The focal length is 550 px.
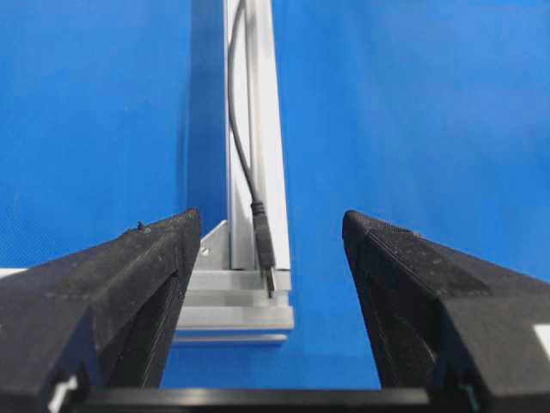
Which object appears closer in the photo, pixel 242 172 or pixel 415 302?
pixel 415 302

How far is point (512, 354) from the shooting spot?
69 millimetres

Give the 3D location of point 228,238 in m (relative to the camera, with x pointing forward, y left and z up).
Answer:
(0.295, 0.020, -0.019)

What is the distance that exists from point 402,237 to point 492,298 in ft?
0.130

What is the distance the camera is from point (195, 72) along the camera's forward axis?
1.237 feet

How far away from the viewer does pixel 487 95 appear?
16.35 inches

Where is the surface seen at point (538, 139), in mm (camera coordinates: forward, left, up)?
(400, -201, 47)

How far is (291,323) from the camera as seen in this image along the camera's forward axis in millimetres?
271

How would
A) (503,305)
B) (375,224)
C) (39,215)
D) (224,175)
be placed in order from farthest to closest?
(224,175)
(39,215)
(375,224)
(503,305)

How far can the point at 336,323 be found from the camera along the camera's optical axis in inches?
11.92

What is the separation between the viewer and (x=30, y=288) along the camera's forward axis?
83 mm

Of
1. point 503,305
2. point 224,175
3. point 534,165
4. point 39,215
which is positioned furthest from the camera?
point 534,165

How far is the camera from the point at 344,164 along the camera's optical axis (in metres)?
0.359

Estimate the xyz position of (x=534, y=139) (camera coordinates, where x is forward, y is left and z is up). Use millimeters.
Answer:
(400, -197, 46)

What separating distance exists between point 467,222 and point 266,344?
0.157m

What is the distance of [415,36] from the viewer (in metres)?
0.436

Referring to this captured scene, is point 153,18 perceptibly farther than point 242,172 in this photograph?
Yes

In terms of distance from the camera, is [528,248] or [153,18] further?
[153,18]

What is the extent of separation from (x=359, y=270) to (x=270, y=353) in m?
0.164

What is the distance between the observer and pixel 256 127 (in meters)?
0.320

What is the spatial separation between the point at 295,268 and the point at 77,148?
15.0 centimetres

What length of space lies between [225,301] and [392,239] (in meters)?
0.166

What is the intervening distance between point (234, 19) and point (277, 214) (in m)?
0.148
